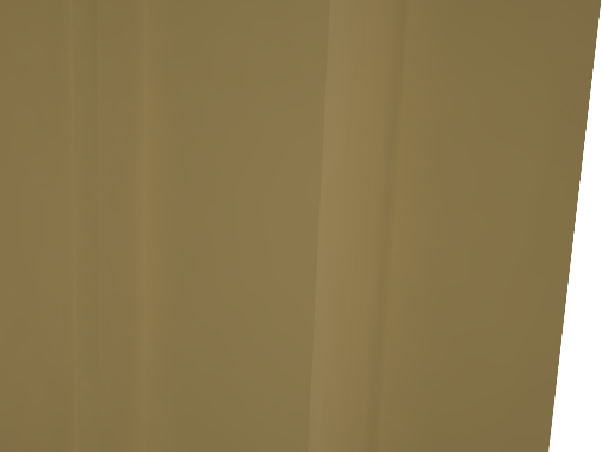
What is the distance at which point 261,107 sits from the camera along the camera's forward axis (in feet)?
5.86

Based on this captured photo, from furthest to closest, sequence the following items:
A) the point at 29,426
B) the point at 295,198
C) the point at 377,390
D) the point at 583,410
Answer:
1. the point at 583,410
2. the point at 377,390
3. the point at 295,198
4. the point at 29,426

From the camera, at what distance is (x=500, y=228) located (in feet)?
8.84

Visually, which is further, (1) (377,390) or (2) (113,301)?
(1) (377,390)

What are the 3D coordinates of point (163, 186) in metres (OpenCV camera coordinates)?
(-0.23, -0.06, 1.83)

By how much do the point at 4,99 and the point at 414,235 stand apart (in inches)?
58.5

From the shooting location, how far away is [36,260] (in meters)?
1.52

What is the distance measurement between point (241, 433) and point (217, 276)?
277 mm

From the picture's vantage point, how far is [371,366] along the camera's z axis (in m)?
2.52

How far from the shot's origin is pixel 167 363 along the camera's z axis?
1.84 m

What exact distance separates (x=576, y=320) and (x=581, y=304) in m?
2.34

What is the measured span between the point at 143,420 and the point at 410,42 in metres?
1.29

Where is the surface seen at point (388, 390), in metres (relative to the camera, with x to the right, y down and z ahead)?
(0.23, 0.43, 2.77)

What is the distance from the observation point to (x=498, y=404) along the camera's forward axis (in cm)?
271

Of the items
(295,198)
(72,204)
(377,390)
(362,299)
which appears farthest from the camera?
(377,390)

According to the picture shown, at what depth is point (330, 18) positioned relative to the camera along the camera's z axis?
1.77 metres

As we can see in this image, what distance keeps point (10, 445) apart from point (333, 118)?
2.54 feet

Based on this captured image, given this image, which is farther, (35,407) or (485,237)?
(485,237)

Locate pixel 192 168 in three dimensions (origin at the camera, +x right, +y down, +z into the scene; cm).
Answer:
(-18, -9, 182)

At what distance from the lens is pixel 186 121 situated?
1.82 m

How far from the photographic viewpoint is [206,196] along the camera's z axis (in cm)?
181

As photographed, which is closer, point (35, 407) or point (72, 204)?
point (35, 407)

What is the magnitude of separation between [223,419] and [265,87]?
1.83ft
